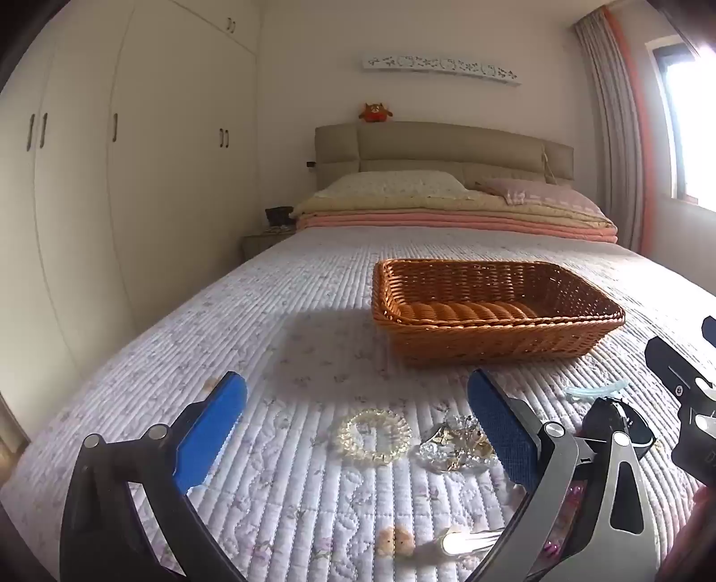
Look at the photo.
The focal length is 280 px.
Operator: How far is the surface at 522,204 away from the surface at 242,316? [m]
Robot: ~1.258 metres
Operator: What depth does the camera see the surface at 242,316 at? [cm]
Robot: ~37.0 centimetres
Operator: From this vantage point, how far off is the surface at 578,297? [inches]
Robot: ~11.1 inches
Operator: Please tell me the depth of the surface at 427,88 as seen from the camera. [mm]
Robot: ~1500 millimetres
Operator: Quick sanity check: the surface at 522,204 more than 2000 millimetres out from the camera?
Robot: No
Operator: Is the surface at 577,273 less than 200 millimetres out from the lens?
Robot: No
